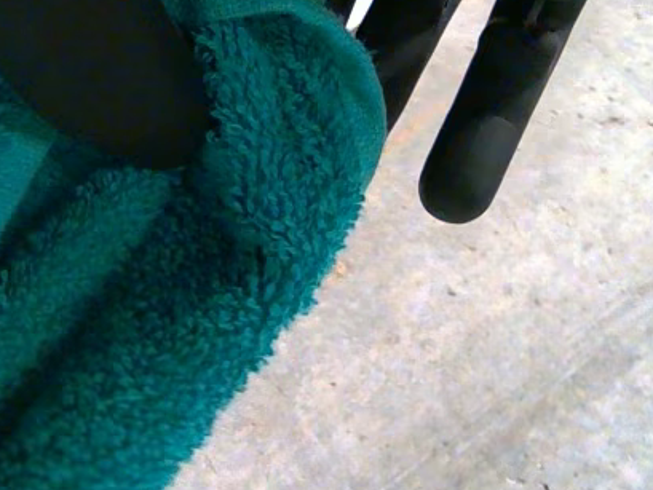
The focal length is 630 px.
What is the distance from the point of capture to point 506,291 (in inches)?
28.58

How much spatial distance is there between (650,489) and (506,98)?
1.913 feet

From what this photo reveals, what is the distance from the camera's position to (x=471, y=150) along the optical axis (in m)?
0.140

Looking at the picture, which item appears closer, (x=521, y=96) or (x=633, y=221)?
(x=521, y=96)

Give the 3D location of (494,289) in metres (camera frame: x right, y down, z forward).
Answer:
(0.186, 0.049, 0.731)

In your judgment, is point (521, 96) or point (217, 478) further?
point (217, 478)

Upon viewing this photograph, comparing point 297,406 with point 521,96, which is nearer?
point 521,96

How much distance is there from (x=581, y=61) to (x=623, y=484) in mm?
500

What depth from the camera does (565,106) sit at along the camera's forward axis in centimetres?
80.3

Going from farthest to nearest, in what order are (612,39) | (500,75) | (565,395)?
(612,39) > (565,395) > (500,75)

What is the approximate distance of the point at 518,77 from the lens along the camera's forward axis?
0.139 metres

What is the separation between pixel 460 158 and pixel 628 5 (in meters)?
0.834

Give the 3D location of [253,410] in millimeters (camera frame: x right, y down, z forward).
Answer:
(-89, 197, 759)

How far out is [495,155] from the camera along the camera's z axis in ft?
0.463

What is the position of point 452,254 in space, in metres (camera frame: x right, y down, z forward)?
(0.147, 0.010, 0.764)

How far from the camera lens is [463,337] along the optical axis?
2.358 ft

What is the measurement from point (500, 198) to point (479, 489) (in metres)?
0.326

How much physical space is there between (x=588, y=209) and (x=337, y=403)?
357 mm

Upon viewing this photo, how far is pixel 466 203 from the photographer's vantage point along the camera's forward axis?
0.142 metres

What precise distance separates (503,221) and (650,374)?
8.57 inches

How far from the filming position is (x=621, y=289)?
690 mm

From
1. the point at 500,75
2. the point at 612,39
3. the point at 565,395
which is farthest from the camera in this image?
the point at 612,39

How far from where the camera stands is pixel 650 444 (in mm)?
621
